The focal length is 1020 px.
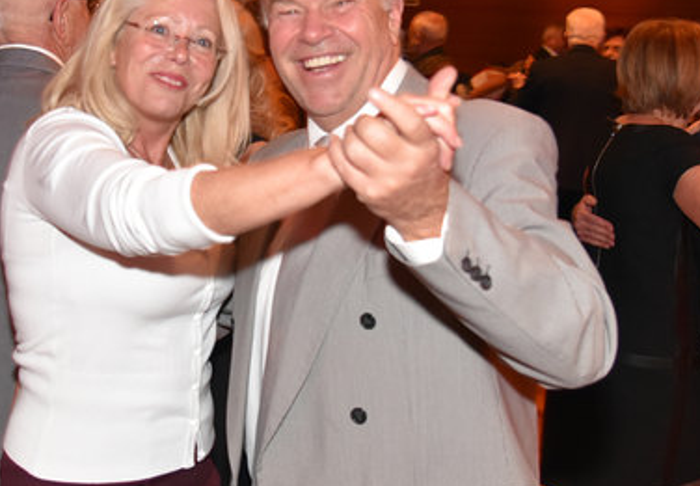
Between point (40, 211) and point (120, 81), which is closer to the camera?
point (40, 211)

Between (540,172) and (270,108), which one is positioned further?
(270,108)

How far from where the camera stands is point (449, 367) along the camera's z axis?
4.81ft

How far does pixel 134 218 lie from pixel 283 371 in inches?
16.7

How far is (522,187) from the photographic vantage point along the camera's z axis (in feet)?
4.64

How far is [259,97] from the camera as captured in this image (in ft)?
9.04

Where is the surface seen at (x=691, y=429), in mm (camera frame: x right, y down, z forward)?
(866, 472, 2718)

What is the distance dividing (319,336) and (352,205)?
0.67 feet

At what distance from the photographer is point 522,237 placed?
1254 mm

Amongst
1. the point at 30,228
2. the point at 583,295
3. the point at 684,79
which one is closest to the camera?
the point at 583,295

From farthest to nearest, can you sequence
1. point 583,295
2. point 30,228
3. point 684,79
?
1. point 684,79
2. point 30,228
3. point 583,295

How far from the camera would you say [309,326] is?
4.97ft

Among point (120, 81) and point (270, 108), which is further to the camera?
point (270, 108)

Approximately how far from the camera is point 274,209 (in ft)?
3.68

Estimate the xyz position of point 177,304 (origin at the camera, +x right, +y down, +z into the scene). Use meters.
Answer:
(-0.29, 0.10, 1.70)

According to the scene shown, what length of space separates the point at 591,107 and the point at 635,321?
4169 mm

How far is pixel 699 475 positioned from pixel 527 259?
178 cm

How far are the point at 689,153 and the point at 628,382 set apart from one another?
1.96ft

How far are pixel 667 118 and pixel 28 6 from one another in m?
1.68

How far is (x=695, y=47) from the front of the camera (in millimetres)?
2807

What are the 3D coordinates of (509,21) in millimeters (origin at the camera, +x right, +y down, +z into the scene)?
(1830, -2560, 11896)

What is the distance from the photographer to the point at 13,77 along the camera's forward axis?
230cm

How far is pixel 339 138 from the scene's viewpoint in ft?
3.46
